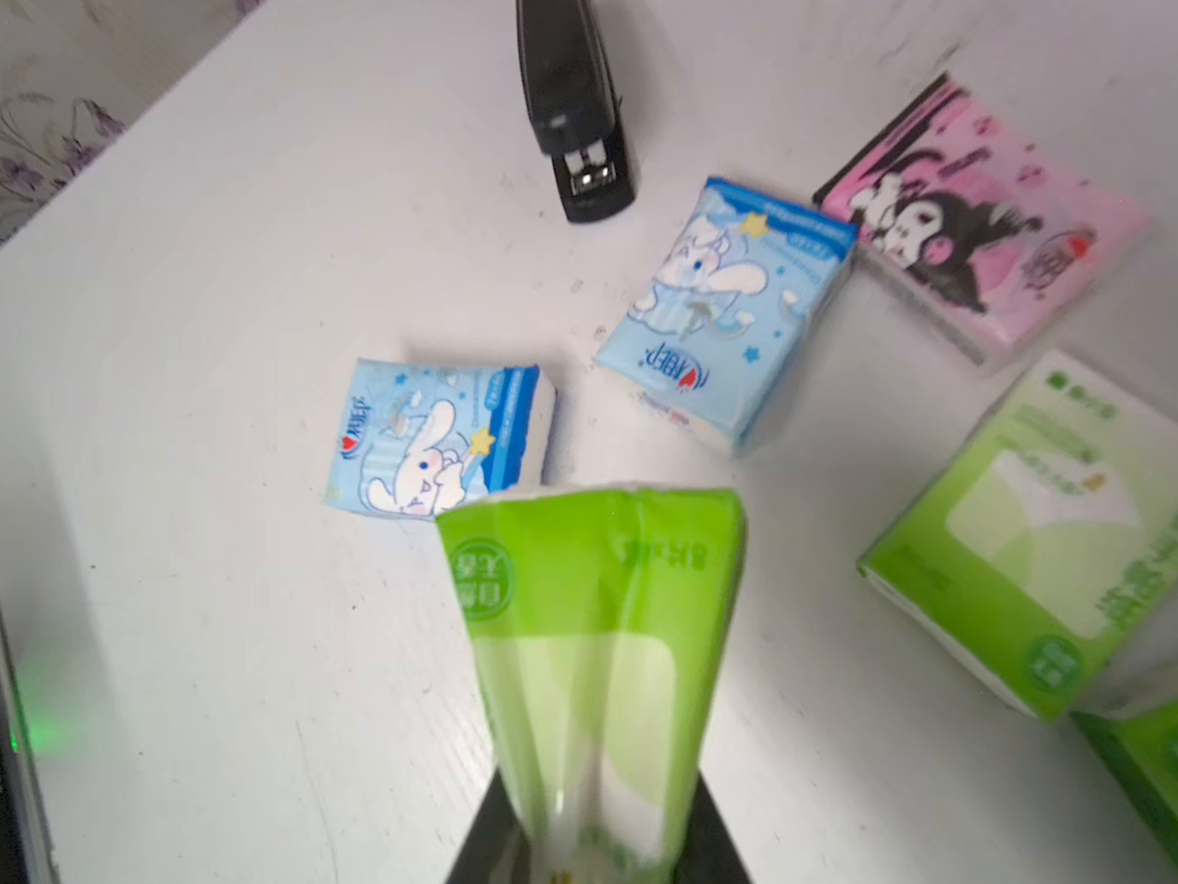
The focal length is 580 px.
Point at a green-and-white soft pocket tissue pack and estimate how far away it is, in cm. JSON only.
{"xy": [1079, 504], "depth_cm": 13.9}
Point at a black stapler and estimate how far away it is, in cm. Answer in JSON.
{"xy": [576, 123], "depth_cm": 19.4}
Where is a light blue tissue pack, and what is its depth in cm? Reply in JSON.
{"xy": [702, 344], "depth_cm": 17.6}
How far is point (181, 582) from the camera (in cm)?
24.2
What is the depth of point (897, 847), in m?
0.16
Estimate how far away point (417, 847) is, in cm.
19.0
